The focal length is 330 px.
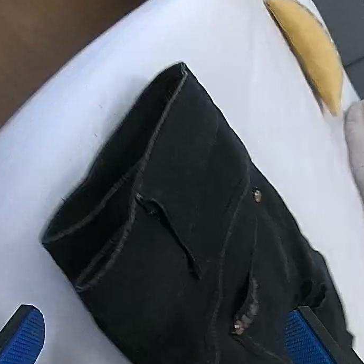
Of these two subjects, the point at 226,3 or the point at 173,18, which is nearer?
the point at 173,18

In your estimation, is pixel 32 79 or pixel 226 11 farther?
pixel 32 79

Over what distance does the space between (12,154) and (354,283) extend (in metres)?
0.926

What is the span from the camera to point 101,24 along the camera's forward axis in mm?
1242

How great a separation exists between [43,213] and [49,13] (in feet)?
3.719

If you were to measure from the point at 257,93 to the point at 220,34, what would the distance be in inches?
5.08

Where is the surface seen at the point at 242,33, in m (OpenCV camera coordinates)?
(0.133, -0.326, 0.659)

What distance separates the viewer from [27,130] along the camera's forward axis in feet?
0.764

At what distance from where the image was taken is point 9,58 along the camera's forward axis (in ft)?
2.886

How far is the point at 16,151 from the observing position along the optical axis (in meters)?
0.218

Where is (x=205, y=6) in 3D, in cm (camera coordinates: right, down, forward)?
(4.7, -33.0, 55.4)

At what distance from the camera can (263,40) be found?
77.2 cm

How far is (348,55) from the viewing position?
1.978m

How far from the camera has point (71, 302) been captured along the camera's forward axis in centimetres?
20.1

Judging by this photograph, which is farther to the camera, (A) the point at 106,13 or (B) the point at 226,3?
(A) the point at 106,13

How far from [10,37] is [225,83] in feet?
2.646

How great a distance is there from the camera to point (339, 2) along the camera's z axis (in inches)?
68.44
